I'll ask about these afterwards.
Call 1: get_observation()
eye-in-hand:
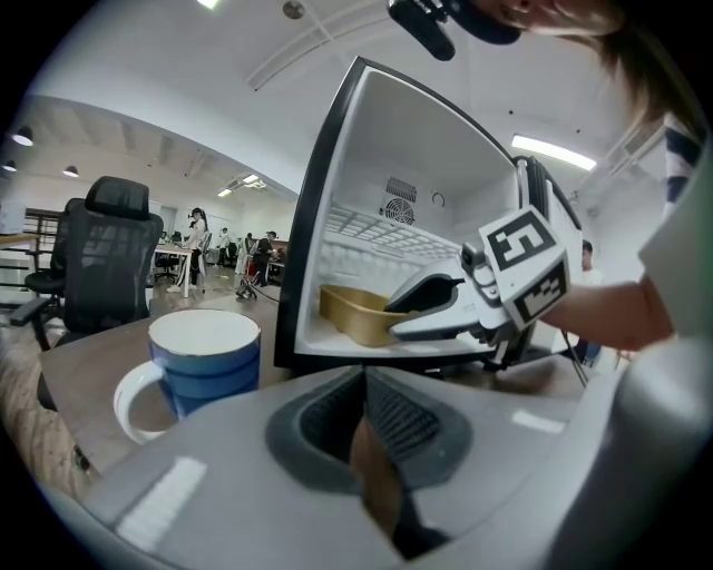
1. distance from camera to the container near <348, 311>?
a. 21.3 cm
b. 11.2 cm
a. 21.3 cm
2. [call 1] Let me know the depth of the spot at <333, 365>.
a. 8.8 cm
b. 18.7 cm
b. 18.7 cm
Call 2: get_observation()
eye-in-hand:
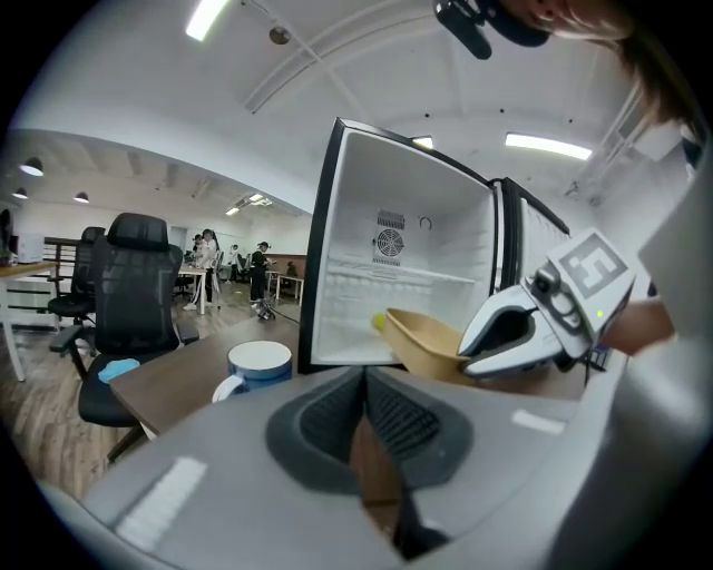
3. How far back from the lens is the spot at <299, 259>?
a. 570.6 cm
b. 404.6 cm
b. 404.6 cm
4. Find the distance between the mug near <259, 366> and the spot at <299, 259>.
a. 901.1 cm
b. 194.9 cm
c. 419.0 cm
c. 419.0 cm
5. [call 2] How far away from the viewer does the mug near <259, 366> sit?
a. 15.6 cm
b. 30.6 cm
a. 15.6 cm
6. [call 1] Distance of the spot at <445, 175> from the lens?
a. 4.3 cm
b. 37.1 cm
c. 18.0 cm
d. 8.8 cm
b. 37.1 cm
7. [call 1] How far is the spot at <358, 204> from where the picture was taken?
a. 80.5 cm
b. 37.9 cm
b. 37.9 cm
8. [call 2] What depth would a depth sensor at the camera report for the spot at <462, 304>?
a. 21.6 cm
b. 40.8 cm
b. 40.8 cm
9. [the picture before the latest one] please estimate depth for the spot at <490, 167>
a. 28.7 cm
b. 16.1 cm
a. 28.7 cm
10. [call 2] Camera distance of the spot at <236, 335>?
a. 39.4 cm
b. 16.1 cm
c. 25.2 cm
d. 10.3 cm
a. 39.4 cm
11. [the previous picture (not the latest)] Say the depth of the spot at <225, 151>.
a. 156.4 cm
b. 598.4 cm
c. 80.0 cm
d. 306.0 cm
a. 156.4 cm
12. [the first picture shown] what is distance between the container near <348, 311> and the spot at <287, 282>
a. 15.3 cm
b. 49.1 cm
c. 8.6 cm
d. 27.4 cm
c. 8.6 cm
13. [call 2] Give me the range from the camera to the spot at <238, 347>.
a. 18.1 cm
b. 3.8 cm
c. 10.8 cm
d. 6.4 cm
a. 18.1 cm
